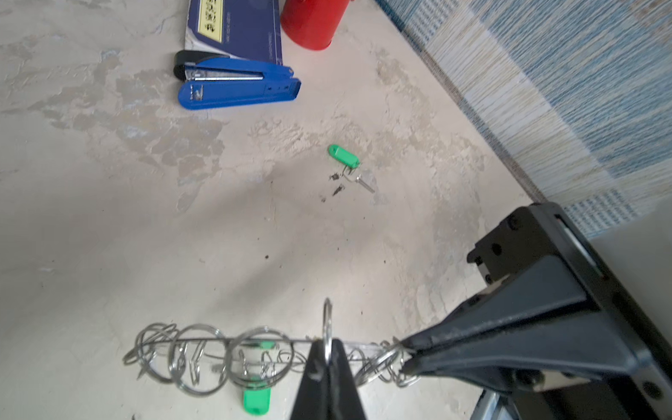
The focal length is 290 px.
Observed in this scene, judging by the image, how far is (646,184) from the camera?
50.9 cm

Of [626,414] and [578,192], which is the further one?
[578,192]

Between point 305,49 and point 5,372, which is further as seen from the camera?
point 305,49

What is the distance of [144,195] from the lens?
0.28 meters

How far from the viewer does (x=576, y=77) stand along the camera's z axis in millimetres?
496

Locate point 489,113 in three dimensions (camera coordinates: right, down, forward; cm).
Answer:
(33.0, -19.6, 61.8)

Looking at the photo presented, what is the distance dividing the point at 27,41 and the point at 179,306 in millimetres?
304

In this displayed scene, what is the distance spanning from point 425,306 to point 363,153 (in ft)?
0.70

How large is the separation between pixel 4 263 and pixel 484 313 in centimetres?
33.7

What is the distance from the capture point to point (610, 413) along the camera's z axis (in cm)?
13.5

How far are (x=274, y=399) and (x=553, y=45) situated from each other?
0.65m

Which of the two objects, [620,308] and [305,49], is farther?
[305,49]

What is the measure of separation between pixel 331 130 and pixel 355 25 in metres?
0.26

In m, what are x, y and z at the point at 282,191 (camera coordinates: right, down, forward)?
(-0.066, -0.022, 0.345)

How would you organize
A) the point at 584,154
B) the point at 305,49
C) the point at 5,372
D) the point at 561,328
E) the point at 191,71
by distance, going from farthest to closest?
the point at 584,154 → the point at 305,49 → the point at 191,71 → the point at 5,372 → the point at 561,328

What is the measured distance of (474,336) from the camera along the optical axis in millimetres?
124

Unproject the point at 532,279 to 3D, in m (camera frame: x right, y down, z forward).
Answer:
(0.085, 0.028, 0.131)

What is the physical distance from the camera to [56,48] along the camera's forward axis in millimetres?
284

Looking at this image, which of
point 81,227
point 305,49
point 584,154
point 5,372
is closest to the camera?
point 5,372

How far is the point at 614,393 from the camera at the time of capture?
13.3cm

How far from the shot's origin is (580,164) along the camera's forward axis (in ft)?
1.82

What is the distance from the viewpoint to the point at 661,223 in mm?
117

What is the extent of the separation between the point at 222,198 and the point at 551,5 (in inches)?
23.47
